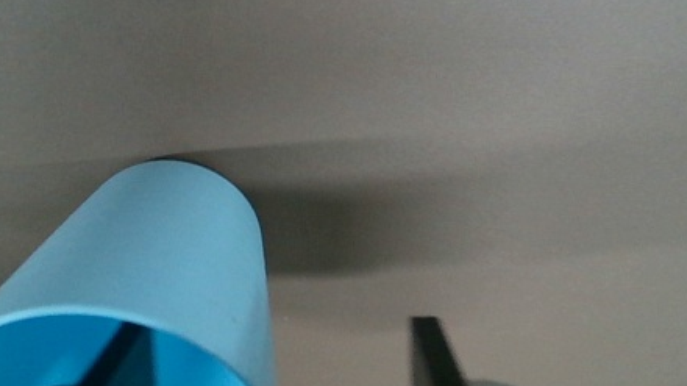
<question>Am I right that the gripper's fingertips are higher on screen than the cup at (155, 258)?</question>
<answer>No.</answer>
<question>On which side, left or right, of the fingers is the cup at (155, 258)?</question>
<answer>Left.</answer>
